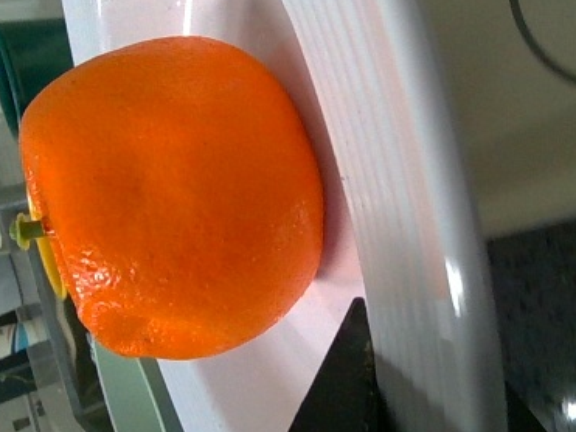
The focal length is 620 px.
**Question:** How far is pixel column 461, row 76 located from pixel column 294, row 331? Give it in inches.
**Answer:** ~3.4 in

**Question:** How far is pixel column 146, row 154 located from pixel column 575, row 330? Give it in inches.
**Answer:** ~4.0 in

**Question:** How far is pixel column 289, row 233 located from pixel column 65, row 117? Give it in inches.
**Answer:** ~2.0 in

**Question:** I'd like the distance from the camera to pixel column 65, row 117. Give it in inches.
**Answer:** It's 5.0 in away.

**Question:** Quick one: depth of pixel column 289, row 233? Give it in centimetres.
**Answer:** Approximately 13.1 cm.

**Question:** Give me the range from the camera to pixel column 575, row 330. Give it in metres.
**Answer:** Roughly 0.138 m from the viewpoint.

